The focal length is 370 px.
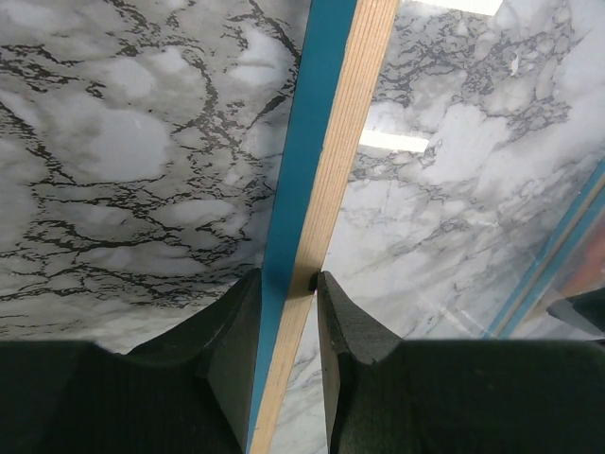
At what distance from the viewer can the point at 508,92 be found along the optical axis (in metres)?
0.181

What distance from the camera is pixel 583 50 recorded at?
197 millimetres

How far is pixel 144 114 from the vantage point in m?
0.098

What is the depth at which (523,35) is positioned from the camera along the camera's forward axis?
16.3 centimetres

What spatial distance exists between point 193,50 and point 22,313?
0.302ft

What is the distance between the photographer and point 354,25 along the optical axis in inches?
4.30

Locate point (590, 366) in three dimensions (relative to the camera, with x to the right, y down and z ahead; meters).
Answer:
(0.026, 0.012, 0.033)

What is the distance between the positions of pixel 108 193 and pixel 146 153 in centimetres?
1.6

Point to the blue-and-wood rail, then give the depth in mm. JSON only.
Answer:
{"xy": [321, 142], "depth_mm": 124}

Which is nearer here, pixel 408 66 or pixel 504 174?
pixel 408 66

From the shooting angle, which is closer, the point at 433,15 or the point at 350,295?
the point at 433,15

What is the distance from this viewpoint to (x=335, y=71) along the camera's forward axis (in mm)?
115

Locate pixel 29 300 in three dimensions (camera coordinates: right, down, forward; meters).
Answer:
(-0.082, 0.020, 0.109)

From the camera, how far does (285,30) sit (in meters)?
0.105

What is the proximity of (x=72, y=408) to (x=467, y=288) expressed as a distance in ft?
1.038

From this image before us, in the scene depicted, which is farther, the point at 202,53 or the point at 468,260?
the point at 468,260

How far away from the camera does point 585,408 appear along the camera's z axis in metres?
0.030

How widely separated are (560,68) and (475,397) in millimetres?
227
